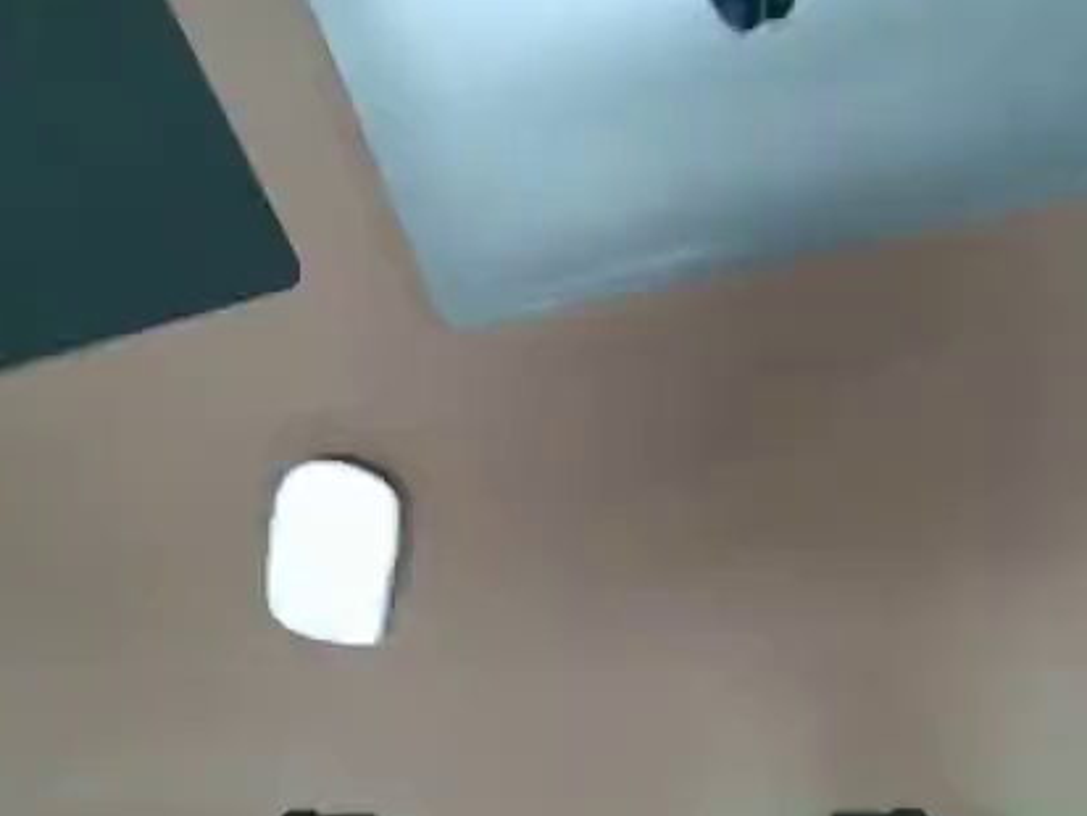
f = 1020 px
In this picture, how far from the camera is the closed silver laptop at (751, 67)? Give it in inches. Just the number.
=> 14.3
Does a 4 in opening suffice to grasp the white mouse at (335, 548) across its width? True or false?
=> true
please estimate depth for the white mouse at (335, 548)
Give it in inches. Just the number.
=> 19.2
